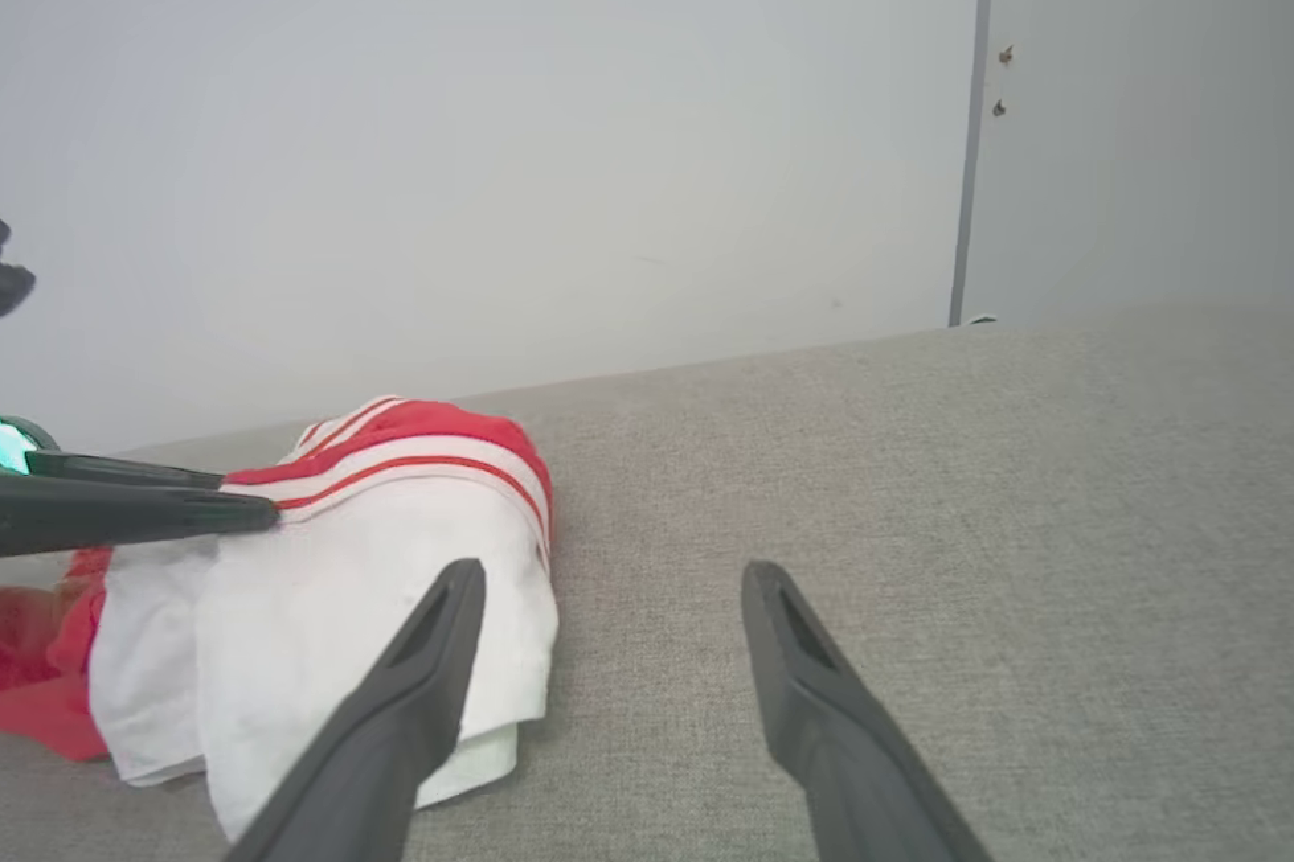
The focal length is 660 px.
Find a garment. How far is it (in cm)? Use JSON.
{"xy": [252, 620], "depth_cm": 19.3}
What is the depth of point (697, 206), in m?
0.55
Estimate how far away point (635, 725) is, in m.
0.20
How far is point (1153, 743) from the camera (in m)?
0.16
